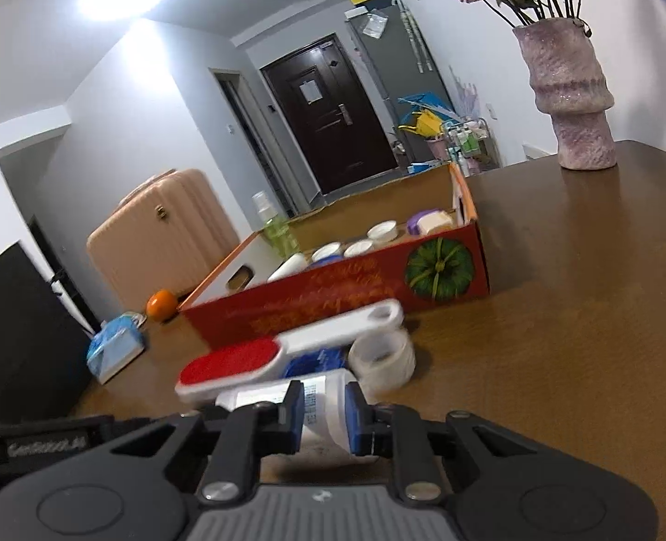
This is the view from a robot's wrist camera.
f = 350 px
As seen in the photo, which lies farther from the camera: the pink suitcase at x=161, y=234 or the spot at pixel x=438, y=348?
1) the spot at pixel x=438, y=348
2) the pink suitcase at x=161, y=234
2)
Camera-to-spot at pixel x=397, y=69 range?
1) 31.9 ft
2) 13.1 ft
3) 8.4 ft
4) 20.5 ft
3)
Which of the spot at pixel x=392, y=62 and the spot at pixel x=271, y=197 is the camera farther from?
1) the spot at pixel x=271, y=197
2) the spot at pixel x=392, y=62
1)
What is the distance between the camera and the spot at pixel x=496, y=85?
1) 4.3 ft
2) 2.9 ft
1)
Is the spot at pixel x=172, y=364 nearer than 1.1 ft to the camera or not?
1) Yes
2) No
2)
